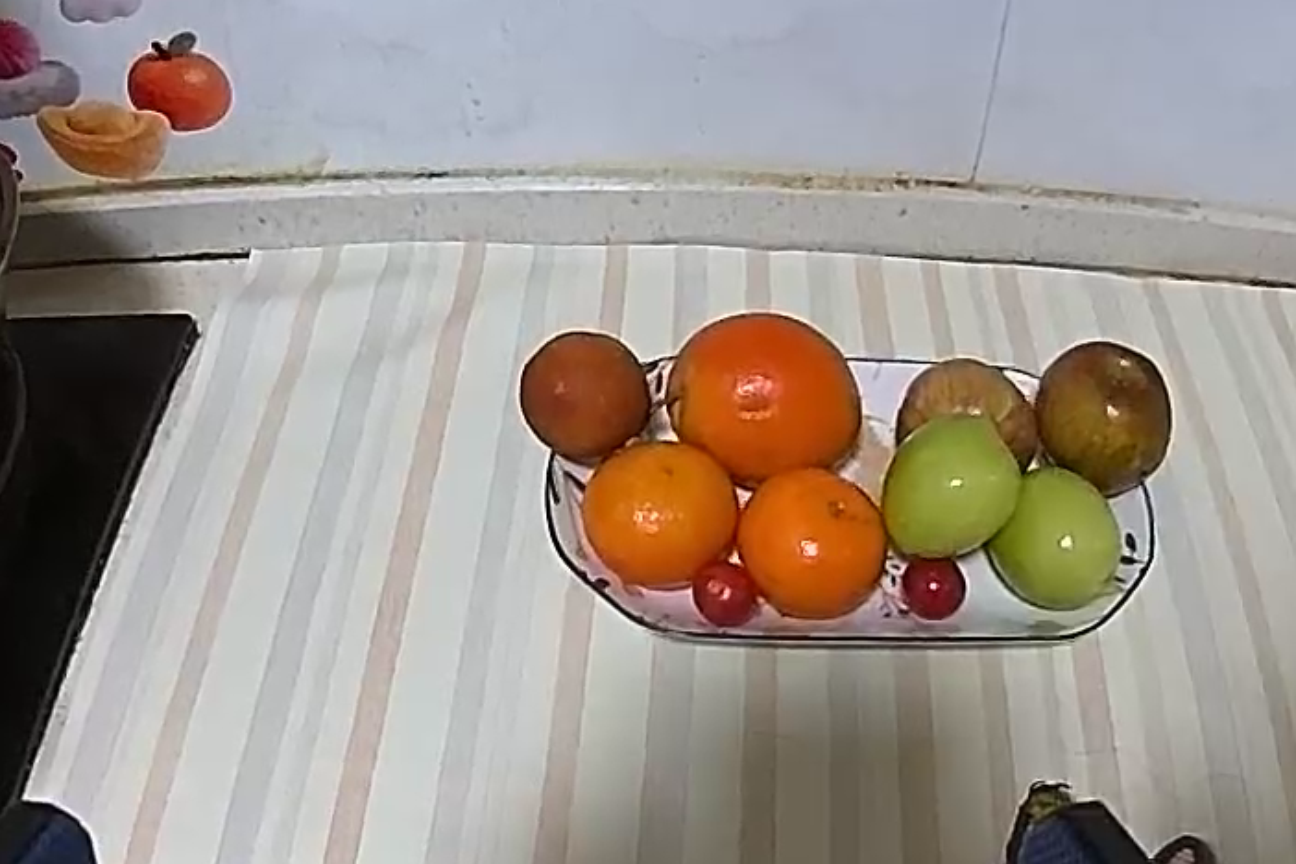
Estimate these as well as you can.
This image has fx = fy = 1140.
Query: After exchanging the two side halves of this picture, would the left half contain the part of the plate at <988, 613>?
Result: Yes.
Query: If you were moving the plate at <988, 613> instead, would you move it right or left, as the camera sees it, to put it dead centre?
Result: Left.
